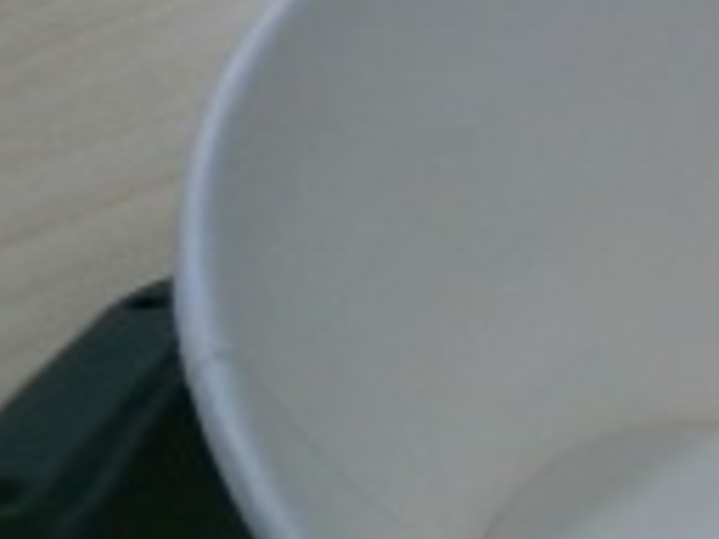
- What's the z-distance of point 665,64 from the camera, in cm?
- 9.3 centimeters
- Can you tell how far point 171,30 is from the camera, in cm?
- 20.4 centimeters
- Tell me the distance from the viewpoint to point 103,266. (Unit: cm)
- 17.6 centimeters
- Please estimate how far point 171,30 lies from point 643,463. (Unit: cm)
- 11.5 centimeters
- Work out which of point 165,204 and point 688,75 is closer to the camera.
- Point 688,75
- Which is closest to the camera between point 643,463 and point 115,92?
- Point 643,463
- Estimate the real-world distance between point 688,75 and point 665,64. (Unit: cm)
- 0.2 centimeters
